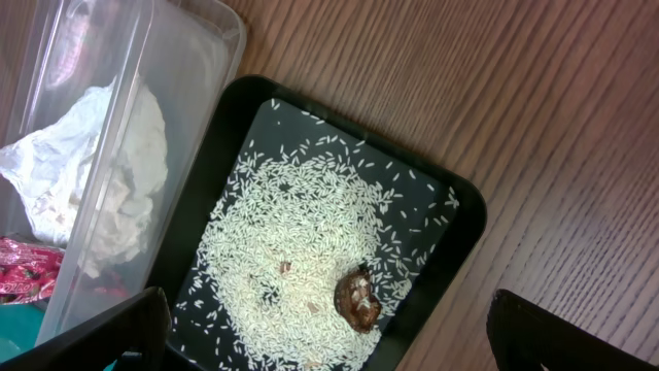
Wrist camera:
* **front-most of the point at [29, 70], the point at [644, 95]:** The point at [644, 95]
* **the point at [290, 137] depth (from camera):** 25.7 cm
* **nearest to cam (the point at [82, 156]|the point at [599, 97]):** The point at [599, 97]
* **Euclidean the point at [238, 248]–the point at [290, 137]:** 10.3 cm
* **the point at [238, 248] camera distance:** 27.8 cm
